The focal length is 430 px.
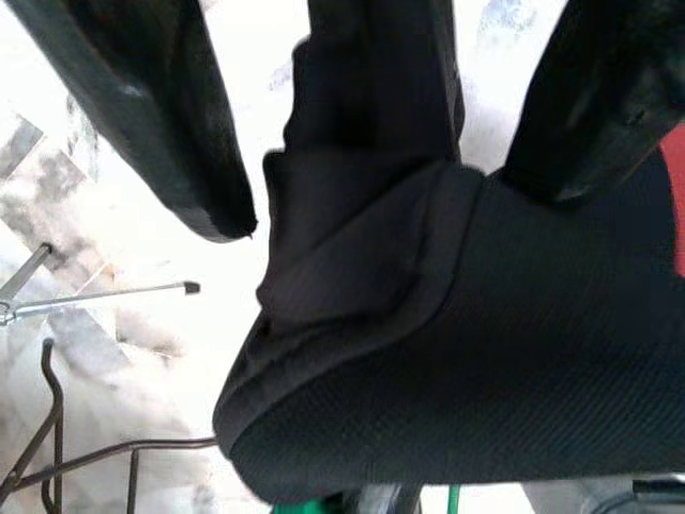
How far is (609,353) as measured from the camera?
6.6cm

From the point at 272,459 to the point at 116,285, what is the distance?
3.513ft

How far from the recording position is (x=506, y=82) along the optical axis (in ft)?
2.33

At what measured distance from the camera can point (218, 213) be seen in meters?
0.09

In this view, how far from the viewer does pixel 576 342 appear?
0.07m

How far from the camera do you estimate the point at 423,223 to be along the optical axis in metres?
0.07

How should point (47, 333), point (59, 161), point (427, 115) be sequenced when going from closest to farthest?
1. point (427, 115)
2. point (59, 161)
3. point (47, 333)

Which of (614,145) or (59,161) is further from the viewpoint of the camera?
(59,161)

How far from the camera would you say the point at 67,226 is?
1.00 metres

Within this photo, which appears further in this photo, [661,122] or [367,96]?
[367,96]

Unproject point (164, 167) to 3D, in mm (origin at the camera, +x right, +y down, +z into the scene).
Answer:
(-28, -15, 65)

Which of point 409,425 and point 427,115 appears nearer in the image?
point 409,425

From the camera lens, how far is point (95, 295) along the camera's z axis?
860 millimetres

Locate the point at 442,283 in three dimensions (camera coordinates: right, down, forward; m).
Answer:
(0.016, 0.003, 0.071)

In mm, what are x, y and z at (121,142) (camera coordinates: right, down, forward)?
(-32, -18, 61)

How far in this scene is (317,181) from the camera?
8.3 cm

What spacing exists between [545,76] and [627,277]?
0.121 ft

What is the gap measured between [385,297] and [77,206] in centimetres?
111.3

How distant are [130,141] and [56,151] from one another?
3.690ft

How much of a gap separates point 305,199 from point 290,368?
0.106ft

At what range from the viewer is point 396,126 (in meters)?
0.09

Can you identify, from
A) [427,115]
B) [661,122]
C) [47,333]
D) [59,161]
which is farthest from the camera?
[47,333]

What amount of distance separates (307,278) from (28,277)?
1.08 meters
